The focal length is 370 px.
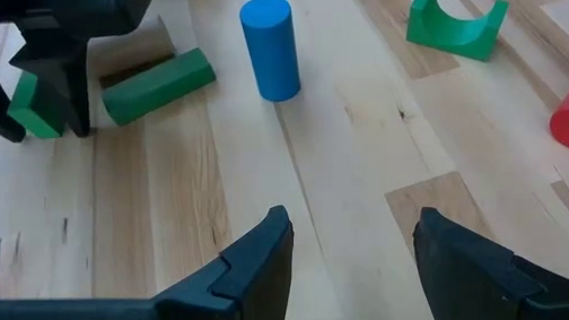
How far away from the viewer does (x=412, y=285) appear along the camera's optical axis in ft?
0.573

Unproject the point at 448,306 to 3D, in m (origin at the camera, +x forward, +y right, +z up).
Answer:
(0.080, 0.038, -0.034)

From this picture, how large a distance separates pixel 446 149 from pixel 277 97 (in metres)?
0.114

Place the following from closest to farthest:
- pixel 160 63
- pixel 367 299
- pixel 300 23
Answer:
pixel 367 299 < pixel 160 63 < pixel 300 23

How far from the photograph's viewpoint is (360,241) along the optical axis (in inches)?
7.51

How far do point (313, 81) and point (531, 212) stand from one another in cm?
15.7

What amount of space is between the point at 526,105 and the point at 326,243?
6.15 inches

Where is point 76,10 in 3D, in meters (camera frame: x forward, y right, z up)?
(0.180, -0.097, 0.070)

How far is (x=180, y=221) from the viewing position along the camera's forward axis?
0.214m

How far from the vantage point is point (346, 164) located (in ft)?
0.711

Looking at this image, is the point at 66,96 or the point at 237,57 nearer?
the point at 66,96

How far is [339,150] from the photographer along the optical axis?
223mm

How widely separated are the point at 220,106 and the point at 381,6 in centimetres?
15.4

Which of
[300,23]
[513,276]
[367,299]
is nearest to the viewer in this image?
[513,276]

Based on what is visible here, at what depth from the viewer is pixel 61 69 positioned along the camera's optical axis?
21.4cm

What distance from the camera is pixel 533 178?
0.194m

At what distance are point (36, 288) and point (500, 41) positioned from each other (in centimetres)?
33.1

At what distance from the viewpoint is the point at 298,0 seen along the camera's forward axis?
1.010 ft

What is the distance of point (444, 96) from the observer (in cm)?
23.3

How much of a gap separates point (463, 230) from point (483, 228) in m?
0.119

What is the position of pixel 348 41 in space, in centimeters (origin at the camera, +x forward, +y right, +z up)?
(27.4, 4.9, 8.9)

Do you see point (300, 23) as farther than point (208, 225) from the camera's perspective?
Yes

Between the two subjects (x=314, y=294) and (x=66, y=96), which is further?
(x=66, y=96)
